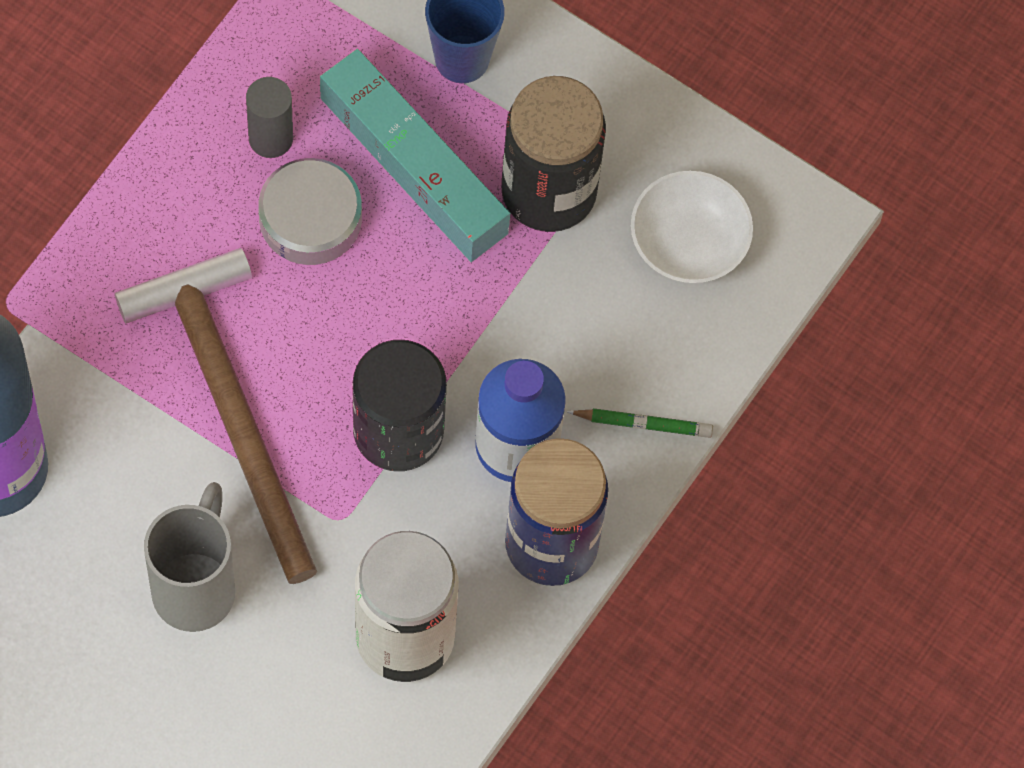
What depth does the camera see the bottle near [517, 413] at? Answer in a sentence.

From where the picture was taken, the bottle near [517, 413] is about 3.0 meters away.

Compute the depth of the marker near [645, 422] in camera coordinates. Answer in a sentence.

The range from the camera to the marker near [645, 422] is 3.1 meters.

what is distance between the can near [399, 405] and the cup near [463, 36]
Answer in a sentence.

The estimated distance from the cup near [463, 36] to the can near [399, 405] is 0.4 meters.

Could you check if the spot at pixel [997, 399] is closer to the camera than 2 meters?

no

